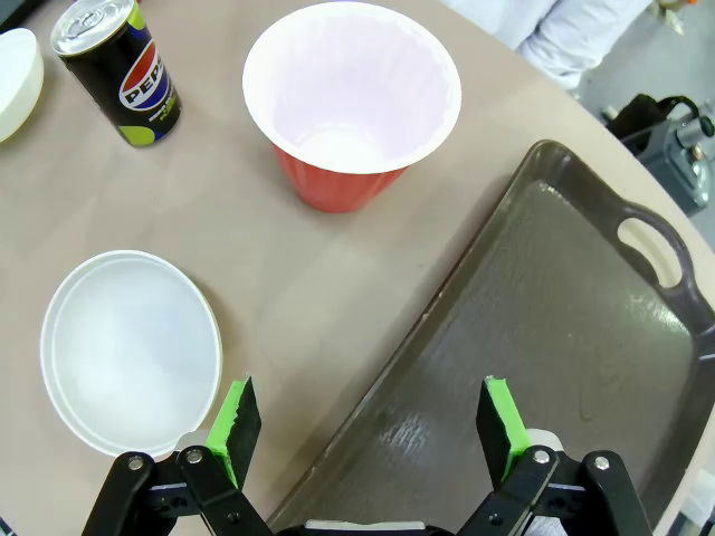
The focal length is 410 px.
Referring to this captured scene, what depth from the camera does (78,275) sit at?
0.192m

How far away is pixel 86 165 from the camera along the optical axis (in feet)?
0.799

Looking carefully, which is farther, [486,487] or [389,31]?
[486,487]

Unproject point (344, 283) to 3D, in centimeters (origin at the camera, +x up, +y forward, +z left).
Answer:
(-0.4, 25.5, 1.2)

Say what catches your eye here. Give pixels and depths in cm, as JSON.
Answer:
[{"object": "greyish bowl", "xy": [129, 352], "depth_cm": 22.9}]

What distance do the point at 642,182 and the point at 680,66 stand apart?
2171 millimetres

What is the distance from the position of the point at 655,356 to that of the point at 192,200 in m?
0.381

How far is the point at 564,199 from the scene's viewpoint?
11.27 inches

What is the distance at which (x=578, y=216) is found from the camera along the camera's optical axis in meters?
0.286

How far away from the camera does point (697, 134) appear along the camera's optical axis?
3.046 feet

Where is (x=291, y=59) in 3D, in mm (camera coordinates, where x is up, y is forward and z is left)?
(112, 187, 37)

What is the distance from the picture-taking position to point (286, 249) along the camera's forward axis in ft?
0.831

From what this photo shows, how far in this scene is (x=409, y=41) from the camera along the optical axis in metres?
0.181

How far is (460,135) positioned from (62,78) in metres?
0.341

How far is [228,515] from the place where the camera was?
2.83 inches

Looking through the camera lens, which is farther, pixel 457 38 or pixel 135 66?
pixel 457 38

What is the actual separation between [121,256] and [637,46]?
7.412 ft
